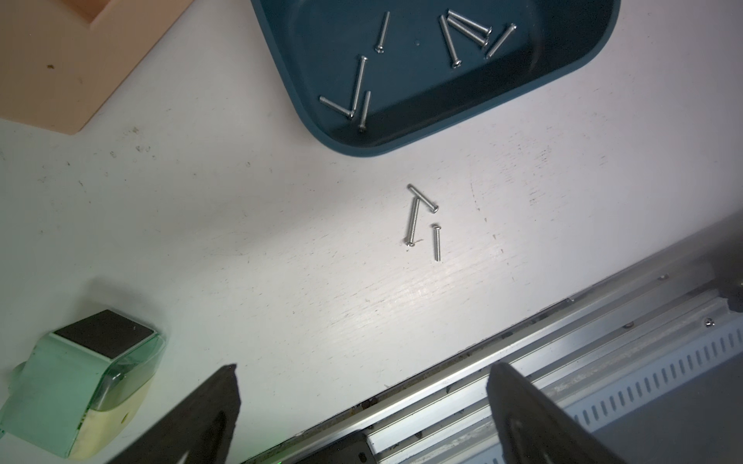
### Compute the distance along the gripper's forward axis from the finger tips to the screw located at (445, 28). In centimeters, please.
22.7 cm.

### Exercise: find the lateral displacement from the fingertips to the screw located at (445, 28). In centimeters, please.
Right 7.1 cm.

### Measure the gap from the fingertips to the small green pencil sharpener. In centimeters, please.
22.7 cm.

